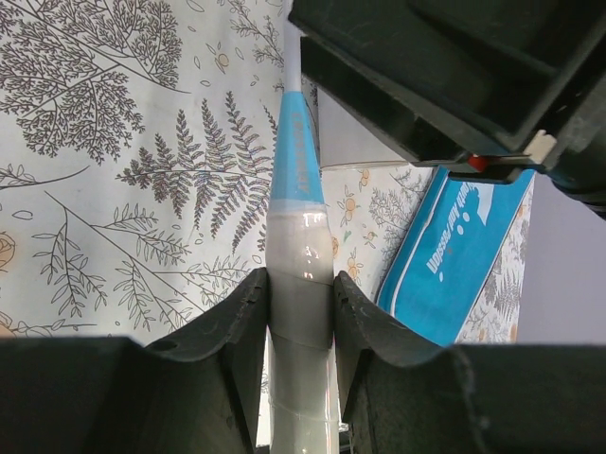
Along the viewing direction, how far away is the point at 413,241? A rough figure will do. Around 15 inches.
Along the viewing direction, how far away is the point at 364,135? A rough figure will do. Around 10 inches.
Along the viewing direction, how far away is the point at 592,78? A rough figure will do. Around 4 inches.
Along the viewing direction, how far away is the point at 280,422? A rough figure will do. Around 5 inches.
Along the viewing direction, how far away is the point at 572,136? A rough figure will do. Around 4 inches.
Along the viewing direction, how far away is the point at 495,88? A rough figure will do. Around 4 inches.
